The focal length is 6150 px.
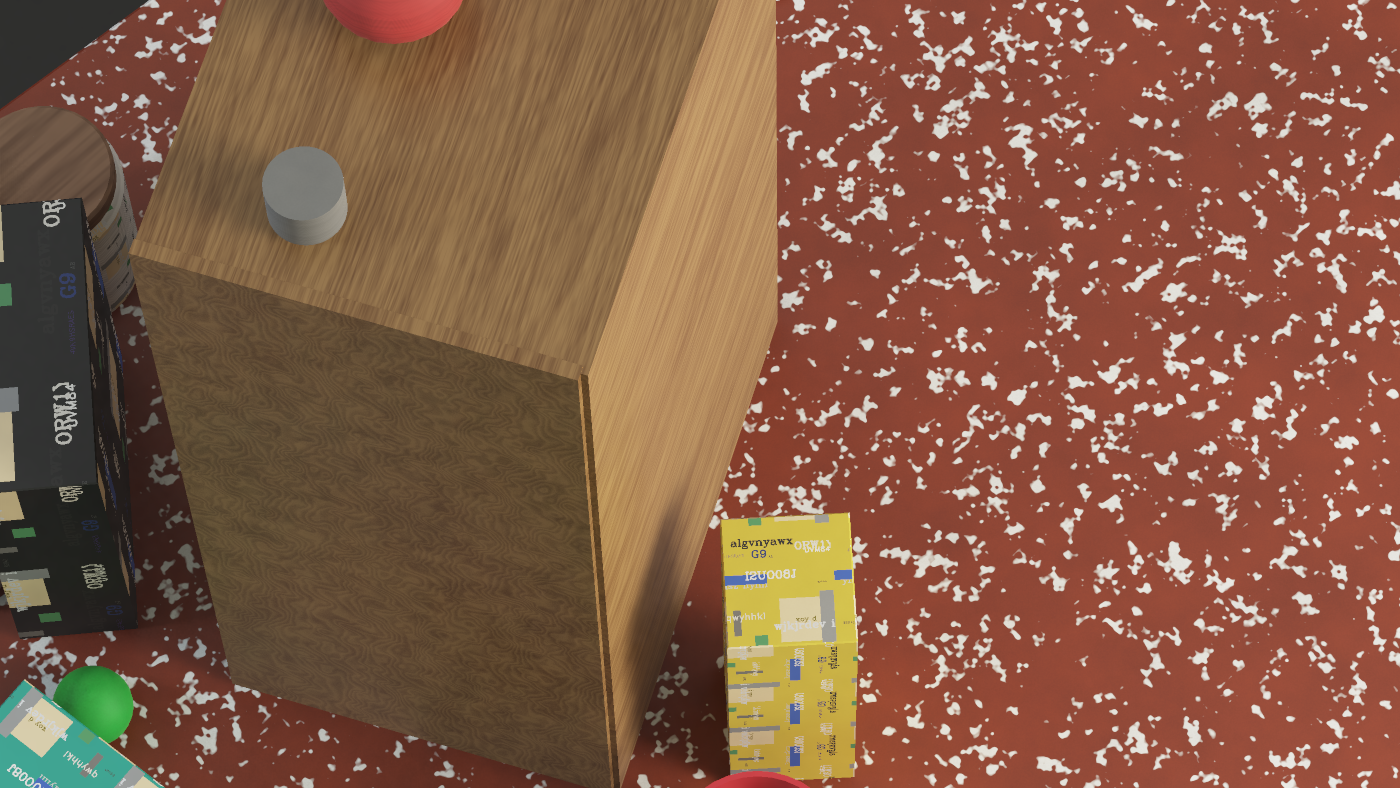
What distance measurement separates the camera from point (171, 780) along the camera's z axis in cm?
326.1

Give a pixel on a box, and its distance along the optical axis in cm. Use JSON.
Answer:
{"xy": [790, 644], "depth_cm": 306.9}

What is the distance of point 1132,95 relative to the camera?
3410 millimetres

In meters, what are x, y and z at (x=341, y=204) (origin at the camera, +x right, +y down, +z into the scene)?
(-0.161, -0.085, 2.755)

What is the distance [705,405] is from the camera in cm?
316.2

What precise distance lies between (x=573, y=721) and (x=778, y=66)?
0.45 meters

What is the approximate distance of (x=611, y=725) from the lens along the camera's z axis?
316.5cm

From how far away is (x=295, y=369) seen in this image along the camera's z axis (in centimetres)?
283.4

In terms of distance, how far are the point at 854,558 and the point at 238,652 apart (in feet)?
1.11

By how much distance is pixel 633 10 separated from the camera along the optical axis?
2.81 meters

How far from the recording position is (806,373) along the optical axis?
3348 mm

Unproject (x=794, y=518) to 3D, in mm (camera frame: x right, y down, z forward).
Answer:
(48, 63, 3095)

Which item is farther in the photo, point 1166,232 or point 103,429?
point 1166,232

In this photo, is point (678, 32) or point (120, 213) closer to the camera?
point (678, 32)

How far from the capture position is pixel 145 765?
10.711 feet

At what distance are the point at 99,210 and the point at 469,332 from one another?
56.0cm

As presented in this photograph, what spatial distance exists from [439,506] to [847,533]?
0.823 feet
